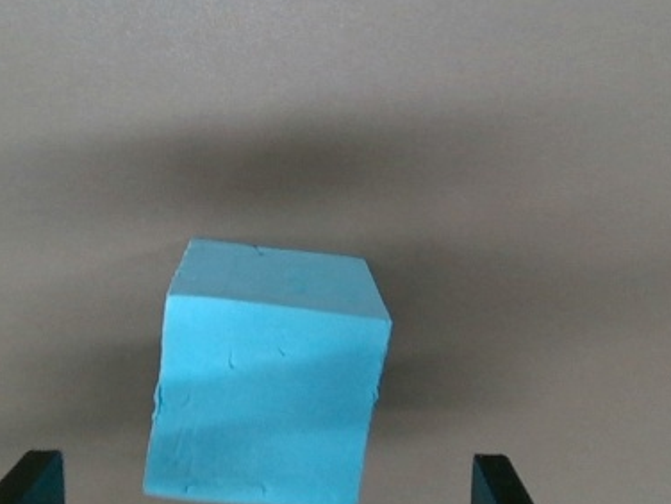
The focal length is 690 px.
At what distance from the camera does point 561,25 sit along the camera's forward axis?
0.23 m

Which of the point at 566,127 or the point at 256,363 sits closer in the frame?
the point at 256,363

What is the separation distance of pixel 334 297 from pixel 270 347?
2.4cm

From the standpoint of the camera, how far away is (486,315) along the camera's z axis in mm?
254

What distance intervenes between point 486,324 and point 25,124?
0.567 ft

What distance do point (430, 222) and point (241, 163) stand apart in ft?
0.23

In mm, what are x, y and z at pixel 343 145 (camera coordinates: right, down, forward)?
(3, -36, 231)

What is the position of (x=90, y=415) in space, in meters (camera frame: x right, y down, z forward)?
(-0.088, 0.058, 0.249)

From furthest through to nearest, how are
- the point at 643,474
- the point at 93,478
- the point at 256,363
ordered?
the point at 643,474 → the point at 93,478 → the point at 256,363

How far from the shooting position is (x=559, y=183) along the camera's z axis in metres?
0.24

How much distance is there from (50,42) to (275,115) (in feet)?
0.24

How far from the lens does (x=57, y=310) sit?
0.24 m

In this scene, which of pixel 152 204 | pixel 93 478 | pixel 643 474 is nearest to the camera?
pixel 152 204

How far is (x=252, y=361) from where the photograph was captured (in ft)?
0.61

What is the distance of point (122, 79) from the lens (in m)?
0.22

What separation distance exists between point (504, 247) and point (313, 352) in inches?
3.68

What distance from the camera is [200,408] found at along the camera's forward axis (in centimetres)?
18.8

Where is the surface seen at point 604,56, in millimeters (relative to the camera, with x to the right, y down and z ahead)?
(91, -66, 232)

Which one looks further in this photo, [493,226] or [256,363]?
[493,226]

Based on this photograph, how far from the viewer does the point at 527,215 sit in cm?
24.5

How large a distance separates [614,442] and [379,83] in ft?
0.55

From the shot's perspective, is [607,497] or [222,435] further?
[607,497]

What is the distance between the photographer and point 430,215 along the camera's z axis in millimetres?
241
